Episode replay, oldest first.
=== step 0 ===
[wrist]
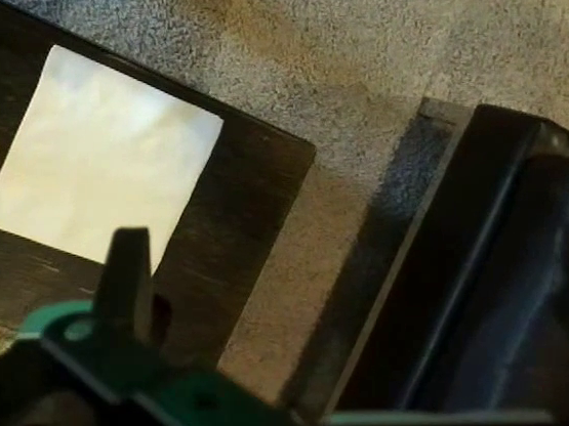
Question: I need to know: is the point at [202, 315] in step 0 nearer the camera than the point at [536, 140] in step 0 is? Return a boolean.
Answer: True

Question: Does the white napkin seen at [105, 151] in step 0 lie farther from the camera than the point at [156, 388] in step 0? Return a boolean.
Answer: True

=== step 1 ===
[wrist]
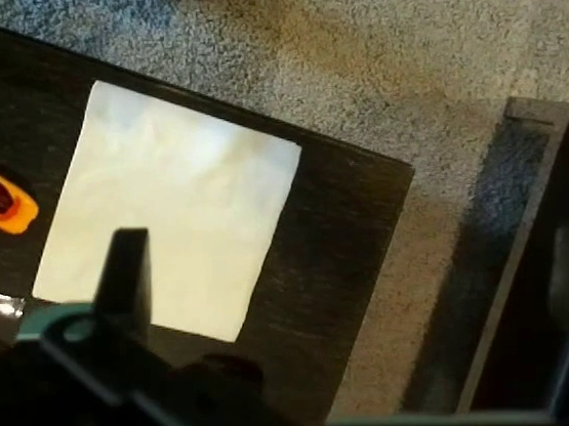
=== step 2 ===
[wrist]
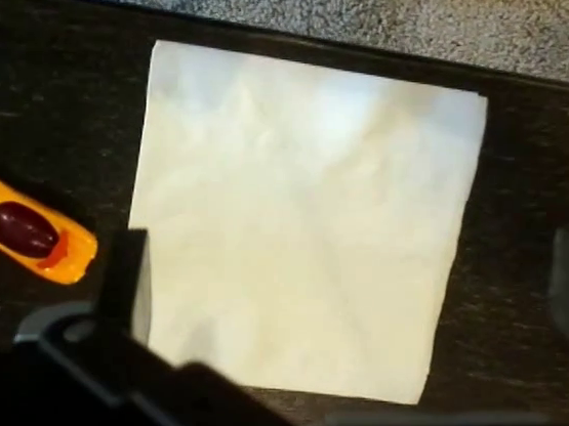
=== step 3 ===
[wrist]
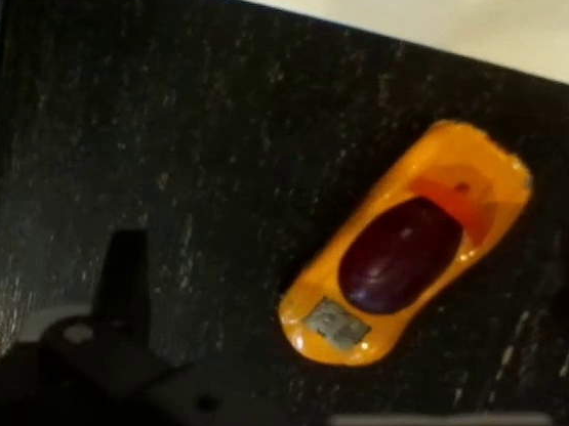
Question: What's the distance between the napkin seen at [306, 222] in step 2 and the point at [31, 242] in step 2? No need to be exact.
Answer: 13 cm.

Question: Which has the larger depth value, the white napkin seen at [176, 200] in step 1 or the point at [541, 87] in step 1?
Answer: The point at [541, 87] in step 1.

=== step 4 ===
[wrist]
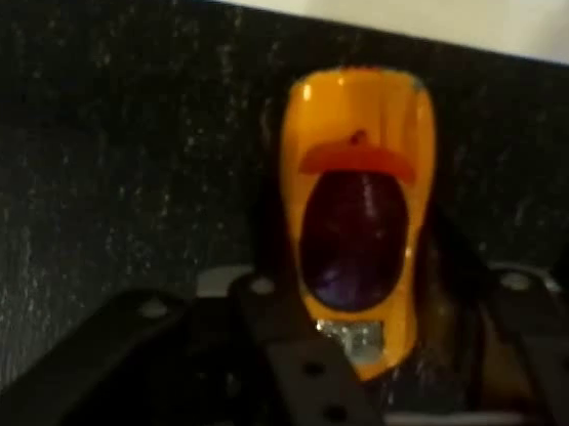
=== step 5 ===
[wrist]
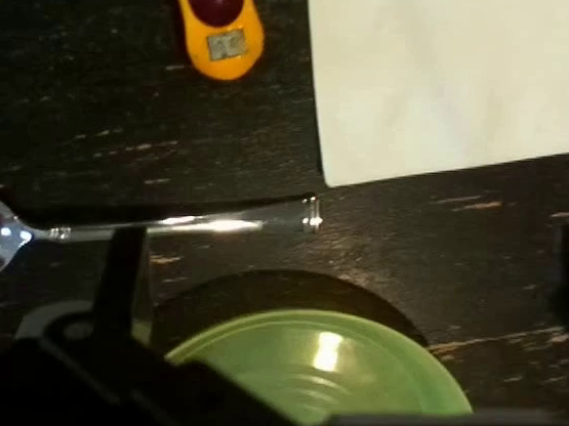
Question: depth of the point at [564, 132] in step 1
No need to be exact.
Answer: 97 cm.

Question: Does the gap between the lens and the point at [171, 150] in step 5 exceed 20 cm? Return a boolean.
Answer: True

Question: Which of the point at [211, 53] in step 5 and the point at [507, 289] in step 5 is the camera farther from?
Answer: The point at [507, 289] in step 5.

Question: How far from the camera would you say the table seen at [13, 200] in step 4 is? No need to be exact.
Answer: 16 cm.

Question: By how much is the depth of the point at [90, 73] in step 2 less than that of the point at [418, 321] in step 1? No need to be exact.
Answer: 79 cm.

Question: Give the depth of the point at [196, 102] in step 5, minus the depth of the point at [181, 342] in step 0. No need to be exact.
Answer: -41 cm.

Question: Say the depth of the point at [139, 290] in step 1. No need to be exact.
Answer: 13 cm.

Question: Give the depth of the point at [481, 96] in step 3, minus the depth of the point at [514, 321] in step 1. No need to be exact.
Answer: -76 cm.

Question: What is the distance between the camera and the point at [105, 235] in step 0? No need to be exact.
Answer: 67 cm.

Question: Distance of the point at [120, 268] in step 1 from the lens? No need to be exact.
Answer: 13 cm.

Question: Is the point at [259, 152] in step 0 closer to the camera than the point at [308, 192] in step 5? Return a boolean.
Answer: False

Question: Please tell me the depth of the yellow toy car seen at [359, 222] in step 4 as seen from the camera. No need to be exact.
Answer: 15 cm.

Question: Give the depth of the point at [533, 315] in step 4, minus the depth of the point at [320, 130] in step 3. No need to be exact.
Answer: -7 cm.

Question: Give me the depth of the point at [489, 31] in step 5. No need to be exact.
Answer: 32 cm.

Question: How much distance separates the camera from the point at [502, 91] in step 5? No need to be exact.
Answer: 33 cm.

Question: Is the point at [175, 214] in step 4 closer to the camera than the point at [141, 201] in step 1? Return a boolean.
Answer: True

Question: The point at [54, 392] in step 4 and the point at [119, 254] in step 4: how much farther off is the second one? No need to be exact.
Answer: 7 cm.

